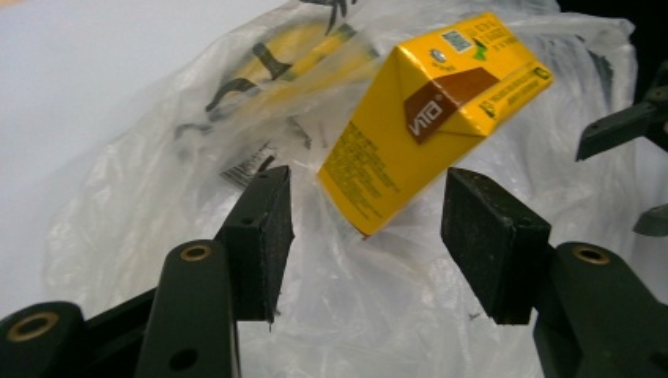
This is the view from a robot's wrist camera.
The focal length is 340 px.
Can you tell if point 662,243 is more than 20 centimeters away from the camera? yes
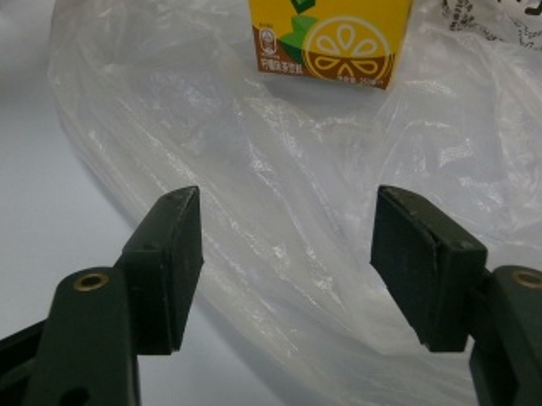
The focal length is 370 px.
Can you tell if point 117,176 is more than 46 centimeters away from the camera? no
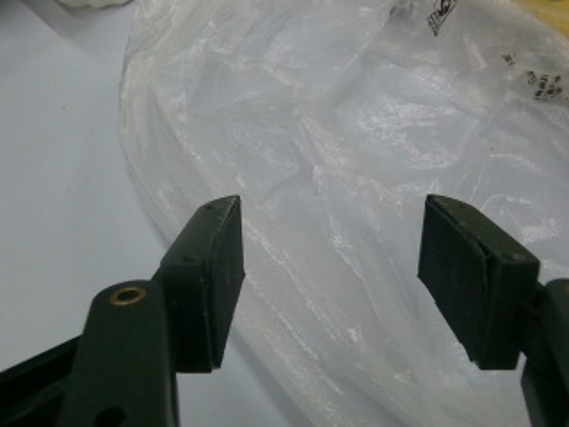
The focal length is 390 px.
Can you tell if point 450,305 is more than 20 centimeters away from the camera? no
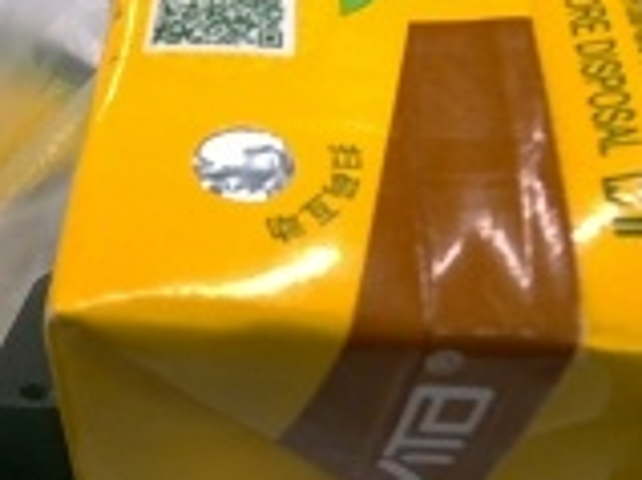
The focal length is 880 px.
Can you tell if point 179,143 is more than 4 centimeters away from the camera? yes
